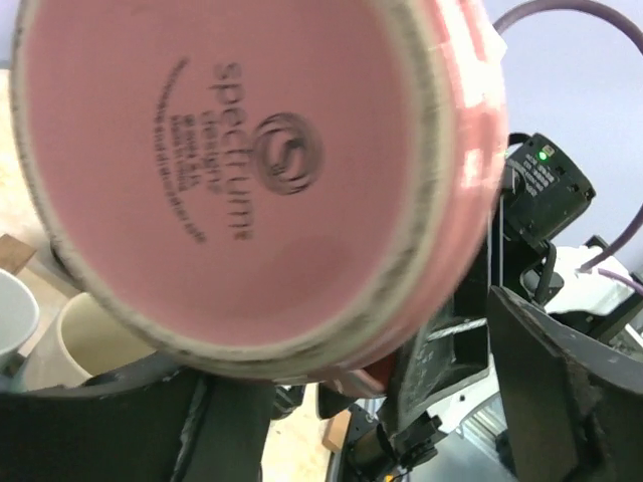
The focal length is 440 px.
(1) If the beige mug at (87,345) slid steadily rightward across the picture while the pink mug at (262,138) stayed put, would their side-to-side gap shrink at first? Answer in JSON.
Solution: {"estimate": "yes"}
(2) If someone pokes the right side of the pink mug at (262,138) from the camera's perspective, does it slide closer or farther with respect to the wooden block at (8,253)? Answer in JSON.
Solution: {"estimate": "closer"}
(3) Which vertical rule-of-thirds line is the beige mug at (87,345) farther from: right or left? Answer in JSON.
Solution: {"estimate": "right"}
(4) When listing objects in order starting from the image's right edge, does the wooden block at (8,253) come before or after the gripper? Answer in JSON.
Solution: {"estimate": "after"}
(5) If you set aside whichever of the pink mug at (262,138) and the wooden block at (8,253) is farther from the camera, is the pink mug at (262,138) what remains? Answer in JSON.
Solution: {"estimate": "yes"}
